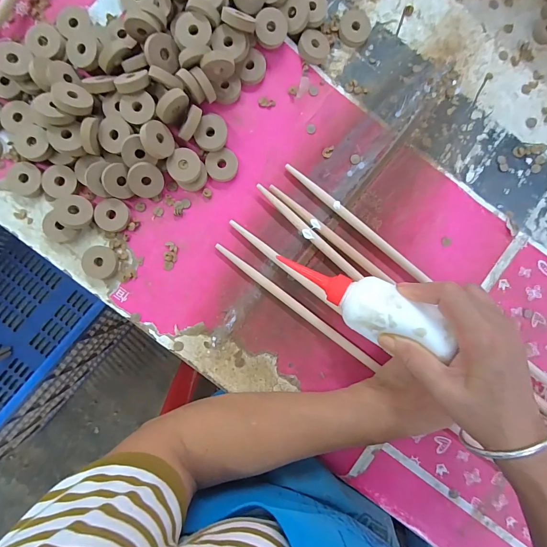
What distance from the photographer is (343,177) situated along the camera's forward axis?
367 millimetres

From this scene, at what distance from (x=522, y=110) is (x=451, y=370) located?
1.114 ft

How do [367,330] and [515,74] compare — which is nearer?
[367,330]

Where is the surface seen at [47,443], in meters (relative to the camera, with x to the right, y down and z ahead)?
(-0.699, 0.524, 0.956)

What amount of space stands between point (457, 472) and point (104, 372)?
37.28 inches

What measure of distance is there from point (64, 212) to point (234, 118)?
0.21 metres

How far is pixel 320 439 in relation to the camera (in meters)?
0.31

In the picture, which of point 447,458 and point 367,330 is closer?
point 367,330

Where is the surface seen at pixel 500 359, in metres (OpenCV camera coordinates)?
(0.165, 0.063, 0.237)

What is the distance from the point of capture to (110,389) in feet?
3.21

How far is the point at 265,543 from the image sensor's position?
0.688 ft

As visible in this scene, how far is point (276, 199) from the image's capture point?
1.135ft

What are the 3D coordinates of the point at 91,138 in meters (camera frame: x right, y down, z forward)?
(-0.181, -0.135, 0.308)

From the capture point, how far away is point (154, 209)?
34.3 cm

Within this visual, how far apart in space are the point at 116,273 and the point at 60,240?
6.6 cm

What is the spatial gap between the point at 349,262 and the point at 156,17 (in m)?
0.32

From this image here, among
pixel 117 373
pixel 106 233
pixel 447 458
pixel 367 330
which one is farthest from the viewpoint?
pixel 117 373

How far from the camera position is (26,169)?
320 mm

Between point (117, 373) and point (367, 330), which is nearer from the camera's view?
point (367, 330)

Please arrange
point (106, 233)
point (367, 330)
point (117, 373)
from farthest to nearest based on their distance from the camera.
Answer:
point (117, 373), point (106, 233), point (367, 330)

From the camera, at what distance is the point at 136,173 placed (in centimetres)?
32.2

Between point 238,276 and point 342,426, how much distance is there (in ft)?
0.61

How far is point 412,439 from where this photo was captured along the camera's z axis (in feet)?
1.21
